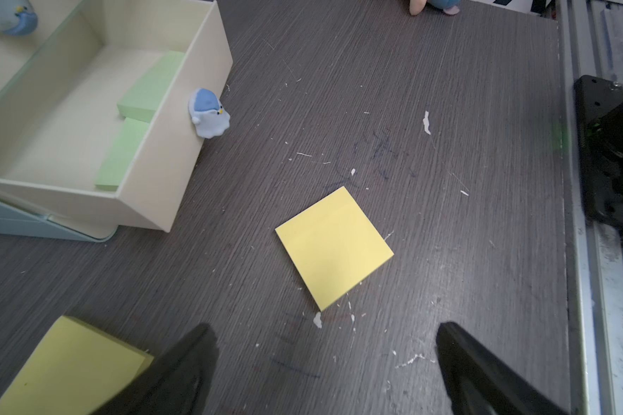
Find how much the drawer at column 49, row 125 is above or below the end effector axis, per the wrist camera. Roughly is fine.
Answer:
Up 5 centimeters.
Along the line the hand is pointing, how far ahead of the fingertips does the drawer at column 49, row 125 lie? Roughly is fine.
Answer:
15 centimeters.
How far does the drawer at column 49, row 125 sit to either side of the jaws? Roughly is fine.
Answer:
Left 23 centimeters.
